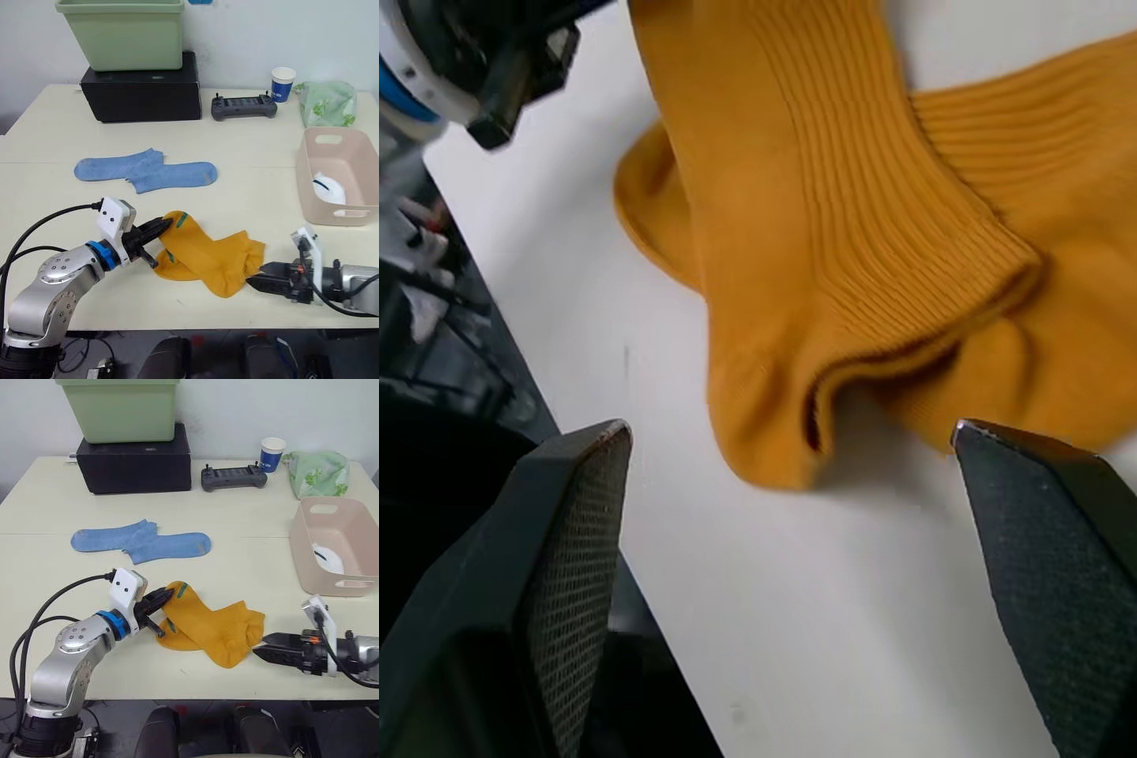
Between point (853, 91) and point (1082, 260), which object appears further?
point (853, 91)

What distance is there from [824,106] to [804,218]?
0.126ft

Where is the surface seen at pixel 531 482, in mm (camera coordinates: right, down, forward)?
(-27, 12, 73)

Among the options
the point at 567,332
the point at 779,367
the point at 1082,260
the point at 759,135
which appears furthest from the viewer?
the point at 567,332

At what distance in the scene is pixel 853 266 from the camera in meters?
0.162

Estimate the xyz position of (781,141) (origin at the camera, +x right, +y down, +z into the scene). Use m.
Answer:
(0.007, -0.075, 0.195)

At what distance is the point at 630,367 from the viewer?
0.760 ft

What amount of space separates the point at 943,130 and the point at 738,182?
6.9 centimetres

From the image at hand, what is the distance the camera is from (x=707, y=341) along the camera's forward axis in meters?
0.206

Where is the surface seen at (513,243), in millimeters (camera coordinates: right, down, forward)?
(-140, -77, 345)

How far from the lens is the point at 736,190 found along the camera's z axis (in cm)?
20.1

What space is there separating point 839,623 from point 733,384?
68 mm

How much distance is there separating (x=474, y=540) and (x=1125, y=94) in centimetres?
14.7

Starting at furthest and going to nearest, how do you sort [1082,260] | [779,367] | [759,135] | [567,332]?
[567,332], [759,135], [779,367], [1082,260]

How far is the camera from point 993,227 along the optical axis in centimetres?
13.8

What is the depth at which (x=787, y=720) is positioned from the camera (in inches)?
5.68

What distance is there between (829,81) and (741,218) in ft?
0.163

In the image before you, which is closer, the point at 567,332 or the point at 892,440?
the point at 892,440

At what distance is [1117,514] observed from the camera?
68mm

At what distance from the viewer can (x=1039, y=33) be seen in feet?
0.514

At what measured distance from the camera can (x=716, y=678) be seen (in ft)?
0.529

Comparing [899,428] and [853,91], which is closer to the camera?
[899,428]
